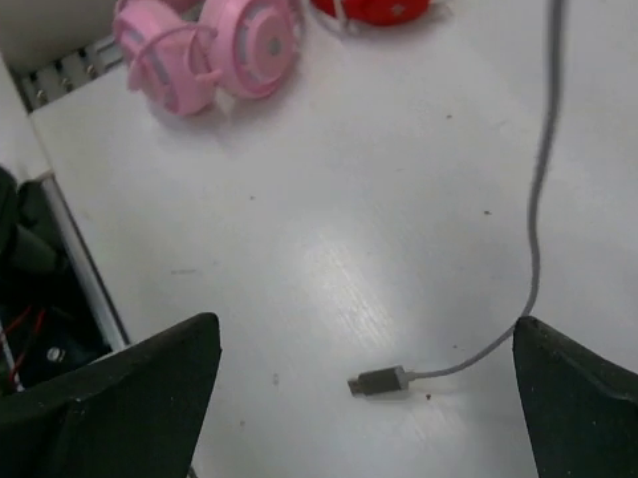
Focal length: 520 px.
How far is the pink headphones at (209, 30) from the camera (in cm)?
45.9
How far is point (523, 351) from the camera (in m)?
0.139
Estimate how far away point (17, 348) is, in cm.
41.7
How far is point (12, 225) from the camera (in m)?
0.379
